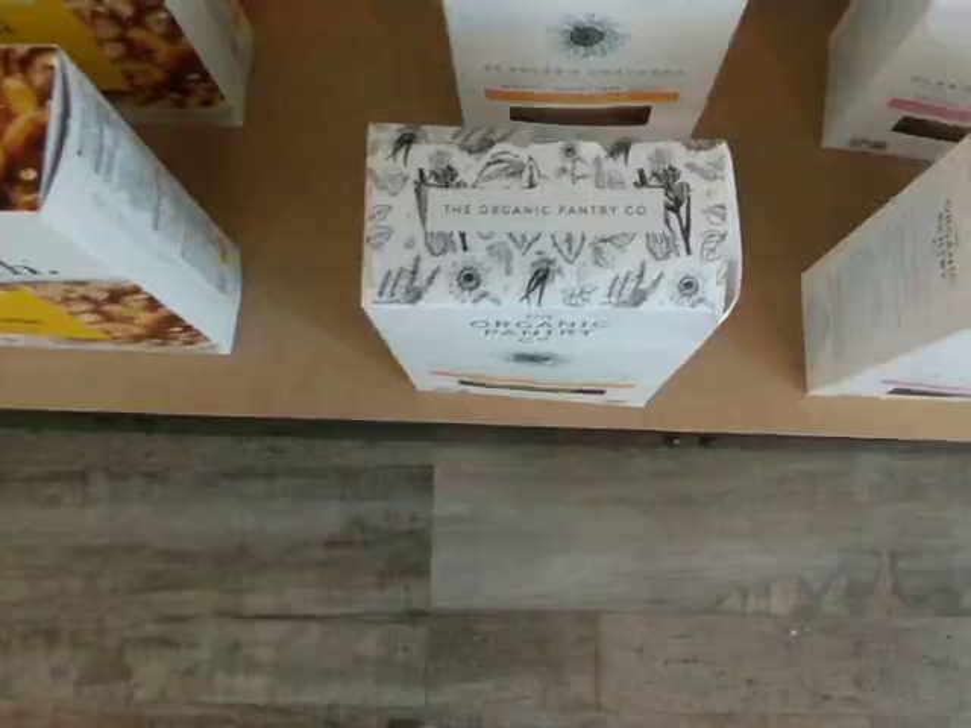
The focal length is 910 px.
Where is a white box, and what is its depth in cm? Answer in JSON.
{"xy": [537, 269], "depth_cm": 29.7}
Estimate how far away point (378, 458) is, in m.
0.545
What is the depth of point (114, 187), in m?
0.328
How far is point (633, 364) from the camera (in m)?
0.374
